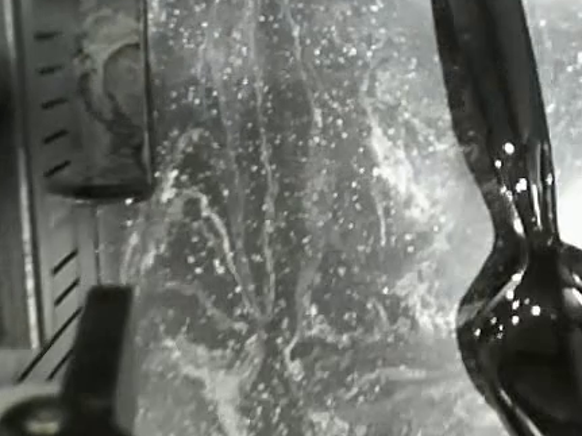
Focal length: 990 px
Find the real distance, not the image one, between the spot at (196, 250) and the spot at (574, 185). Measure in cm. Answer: approx. 12.9 centimetres
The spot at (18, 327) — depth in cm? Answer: approx. 23.4 centimetres
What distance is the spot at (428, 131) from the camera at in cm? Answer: approx. 33.3 centimetres
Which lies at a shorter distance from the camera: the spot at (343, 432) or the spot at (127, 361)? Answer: the spot at (127, 361)
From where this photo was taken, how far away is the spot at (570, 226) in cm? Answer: approx. 33.9 centimetres
